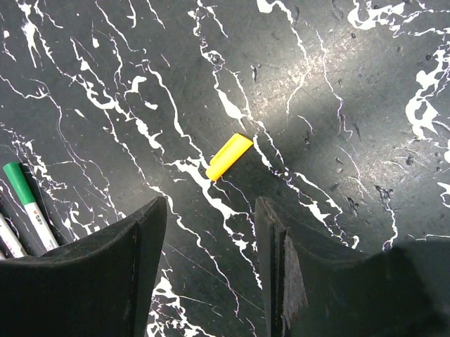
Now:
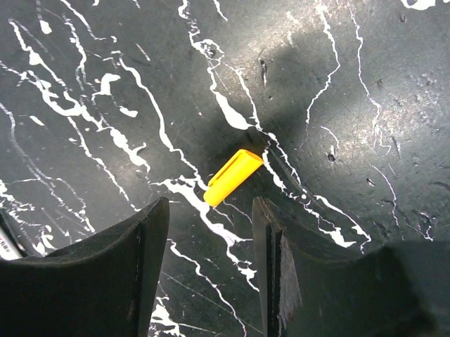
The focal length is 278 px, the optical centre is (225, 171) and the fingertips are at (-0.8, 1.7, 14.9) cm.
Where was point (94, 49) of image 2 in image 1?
[129, 58]
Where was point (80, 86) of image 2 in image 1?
[116, 85]
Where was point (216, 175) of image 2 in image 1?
[216, 155]
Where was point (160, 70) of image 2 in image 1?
[177, 73]
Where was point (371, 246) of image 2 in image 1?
[343, 217]
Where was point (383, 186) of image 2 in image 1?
[349, 164]
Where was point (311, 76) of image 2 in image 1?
[289, 77]
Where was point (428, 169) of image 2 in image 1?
[383, 150]
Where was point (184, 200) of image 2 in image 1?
[190, 178]
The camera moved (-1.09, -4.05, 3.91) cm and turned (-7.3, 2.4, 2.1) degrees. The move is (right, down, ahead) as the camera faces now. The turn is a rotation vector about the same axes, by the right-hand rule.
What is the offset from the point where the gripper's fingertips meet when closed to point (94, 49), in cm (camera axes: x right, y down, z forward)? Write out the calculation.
Same point in image 1: (129, 58)
Lens distortion: small
Corrected for the turn = (129, 58) rotated by (7.3, -2.4, -2.1) degrees = (104, 16)
Shift in y = 16 - 49 = -33 px
Pixels from centre = 16 - 171 = -155 px
Depth = (focal length * move down - pixels from centre * move ahead) / shift = (278 * (-4.05) - (-155) * 3.91) / (-33) = (-1125.9 - (-606.05)) / (-33) = -519.85 / (-33) = 15.8 cm
Right of the camera ≈ -7.6 cm
Down from the camera ≈ -7.1 cm
From the fingertips = (right, down, depth) - fingertips = (-7.6, -7.1, 15.8) - (-0.8, 1.7, 14.9) = (-6.8, -8.8, 0.9) cm
Is that point where the fingertips would close? no
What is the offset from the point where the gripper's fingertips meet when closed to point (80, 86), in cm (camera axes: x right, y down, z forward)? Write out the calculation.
Same point in image 1: (116, 85)
Lens distortion: small
Corrected for the turn = (116, 85) rotated by (7.3, -2.4, -2.1) degrees = (93, 47)
Shift in y = 47 - 86 = -39 px
Pixels from centre = 47 - 171 = -124 px
Depth = (focal length * move down - pixels from centre * move ahead) / shift = (278 * (-4.05) - (-124) * 3.91) / (-39) = (-1125.9 - (-484.84)) / (-39) = -641.06 / (-39) = 16.4 cm
Right of the camera = (x - centre x) * depth / focal length = (80 - 225) * 16.4 / 278 = -8.6 cm
Down from the camera = (y - centre y) * depth / focal length = (86 - 171) * 16.4 / 278 = -5.0 cm
From the fingertips = (right, down, depth) - fingertips = (-8.6, -5.0, 16.4) - (-0.8, 1.7, 14.9) = (-7.8, -6.7, 1.5) cm
Is that point where the fingertips would close? no
